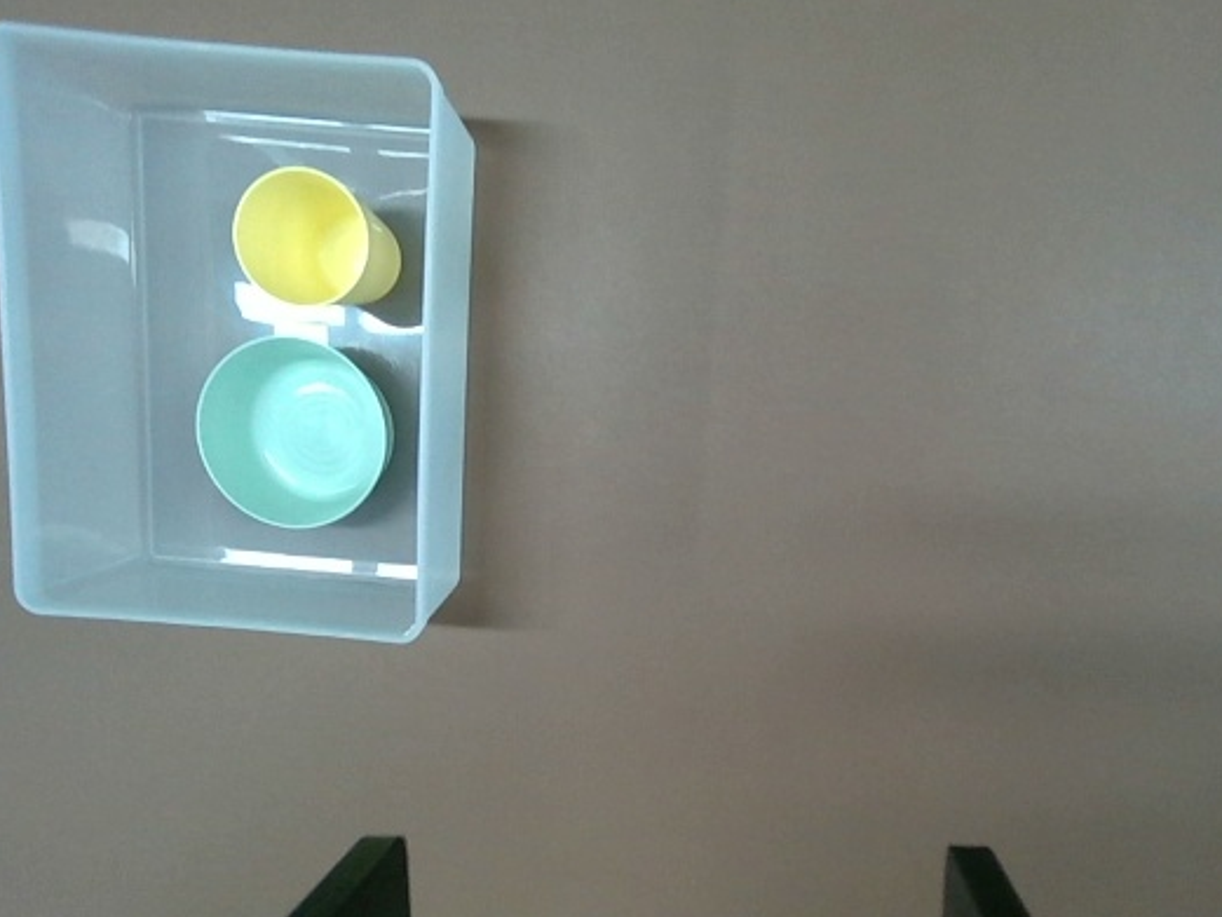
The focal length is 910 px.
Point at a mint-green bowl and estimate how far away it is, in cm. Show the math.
Position in the image: (294, 425)
Endpoints: (221, 362), (360, 501)
Apparent size = √((360 - 221)² + (501 - 362)²) = 197 px
Actual size ≈ 11.9 cm
Distance from the camera = focal length × actual size / apparent size = 910 × 11.9 / 197 = 55.0 cm
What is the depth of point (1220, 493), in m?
0.609
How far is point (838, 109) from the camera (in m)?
0.571
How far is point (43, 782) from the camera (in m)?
0.643
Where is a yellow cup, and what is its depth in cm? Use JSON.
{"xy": [310, 242], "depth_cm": 56.2}
